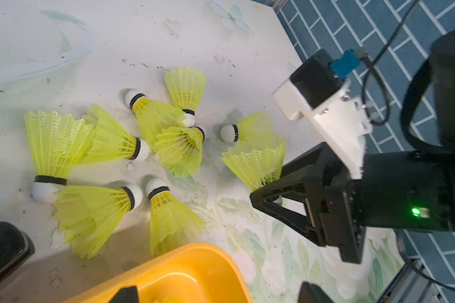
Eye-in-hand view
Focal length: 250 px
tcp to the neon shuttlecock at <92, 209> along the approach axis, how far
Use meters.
The neon shuttlecock at <92, 209> is 0.108 m ahead.
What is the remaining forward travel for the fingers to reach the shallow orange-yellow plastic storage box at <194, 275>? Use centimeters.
The shallow orange-yellow plastic storage box at <194, 275>: 13.0 cm.
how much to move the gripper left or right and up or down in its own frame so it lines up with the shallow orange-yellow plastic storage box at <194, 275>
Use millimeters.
The alignment correction needed for the shallow orange-yellow plastic storage box at <194, 275> in the end effector's frame is 26 mm left and 160 mm down.
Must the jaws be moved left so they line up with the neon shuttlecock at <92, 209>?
yes
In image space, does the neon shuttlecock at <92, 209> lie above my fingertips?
Yes.
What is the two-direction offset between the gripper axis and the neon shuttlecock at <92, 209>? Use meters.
In the gripper's own frame, pointing the fingers straight at the neon shuttlecock at <92, 209> calls for a shift of 0.107 m left and 0.054 m down.
